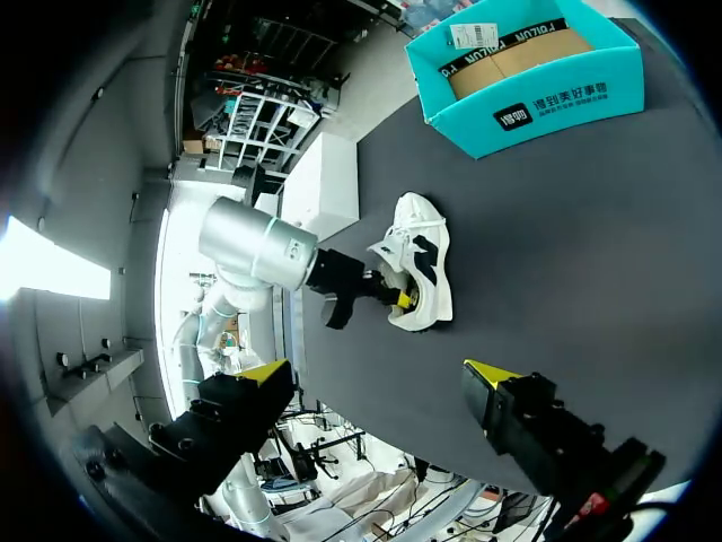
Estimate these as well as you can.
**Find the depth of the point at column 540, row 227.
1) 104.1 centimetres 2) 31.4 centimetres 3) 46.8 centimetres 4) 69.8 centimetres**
2) 31.4 centimetres

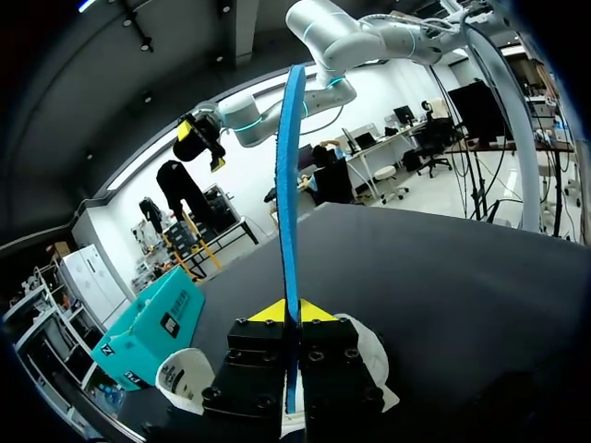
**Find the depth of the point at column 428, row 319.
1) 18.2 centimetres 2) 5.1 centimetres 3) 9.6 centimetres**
1) 18.2 centimetres

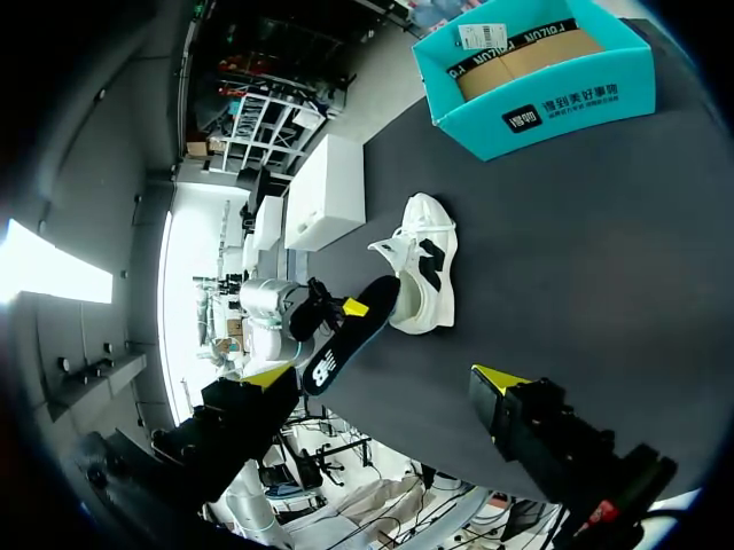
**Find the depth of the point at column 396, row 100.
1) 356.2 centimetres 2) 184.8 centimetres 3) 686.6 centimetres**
2) 184.8 centimetres

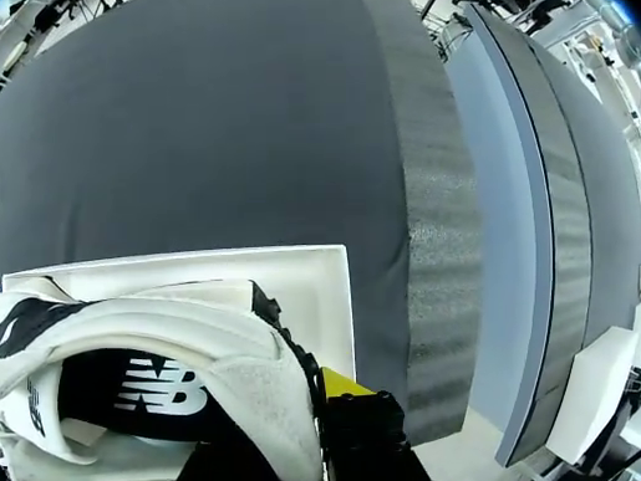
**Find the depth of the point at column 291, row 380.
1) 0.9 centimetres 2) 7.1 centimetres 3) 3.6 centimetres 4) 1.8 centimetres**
2) 7.1 centimetres

